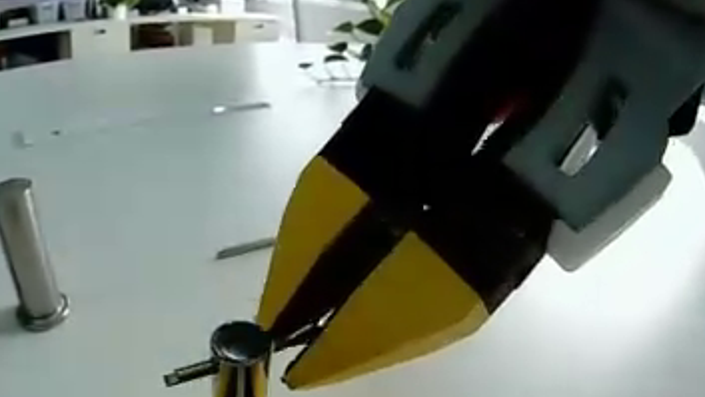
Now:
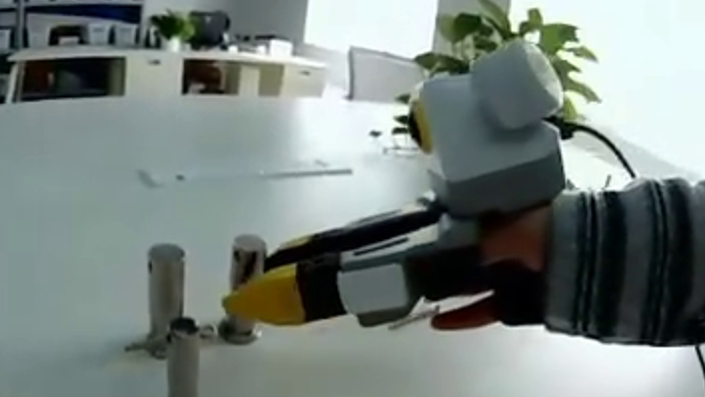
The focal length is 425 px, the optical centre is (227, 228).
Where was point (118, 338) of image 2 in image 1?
out of view
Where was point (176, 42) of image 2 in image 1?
[123, 10]
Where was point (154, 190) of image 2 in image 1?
[24, 150]
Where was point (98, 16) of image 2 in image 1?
out of view
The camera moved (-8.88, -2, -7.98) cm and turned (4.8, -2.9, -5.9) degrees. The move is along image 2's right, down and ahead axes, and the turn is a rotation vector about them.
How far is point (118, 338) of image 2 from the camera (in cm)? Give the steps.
Same point in image 1: out of view, so can't triangulate
Estimated depth ≈ 24.8 cm
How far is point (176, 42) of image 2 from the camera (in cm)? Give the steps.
Same point in image 1: (123, 10)
Lens distortion: too large to triangulate
Estimated depth ≈ 307.6 cm
